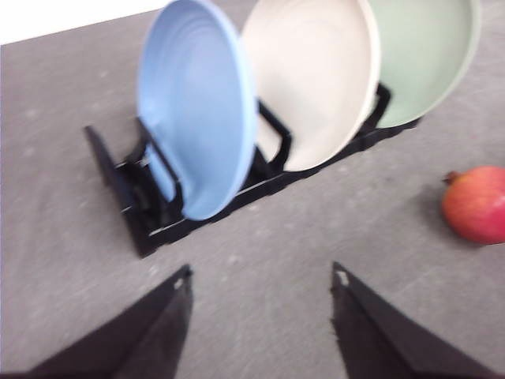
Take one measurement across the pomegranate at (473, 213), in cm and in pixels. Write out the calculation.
True size ≈ 7.4 cm
Endpoints: (473, 168), (473, 241)
Apparent size = 241 − 168 = 73 px
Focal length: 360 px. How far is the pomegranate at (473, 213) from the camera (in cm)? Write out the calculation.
Distance = focal length × true size ÷ apparent size = 360 × 7.4 ÷ 73 = 36.5 cm
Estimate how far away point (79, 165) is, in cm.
43.4
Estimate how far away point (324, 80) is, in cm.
38.9
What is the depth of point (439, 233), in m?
0.396
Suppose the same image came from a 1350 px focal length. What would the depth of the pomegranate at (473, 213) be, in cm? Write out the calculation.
Distance = focal length × true size ÷ apparent size = 1350 × 7.4 ÷ 73 = 136.8 cm
